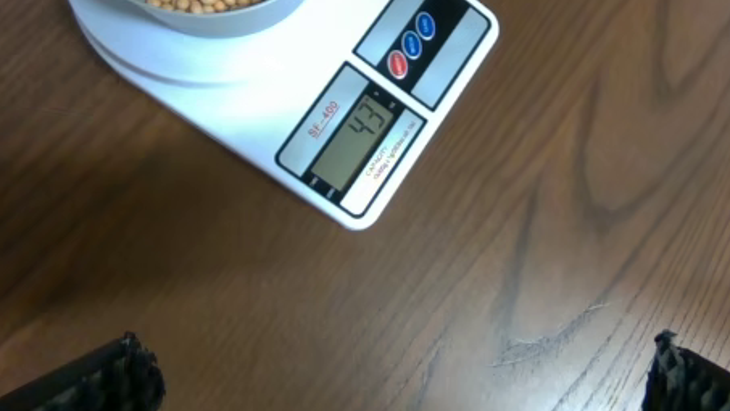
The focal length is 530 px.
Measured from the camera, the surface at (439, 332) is 286mm away.
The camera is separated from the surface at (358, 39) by 284mm.
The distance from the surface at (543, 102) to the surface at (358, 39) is 119mm.
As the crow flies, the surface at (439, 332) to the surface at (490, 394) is 43mm.
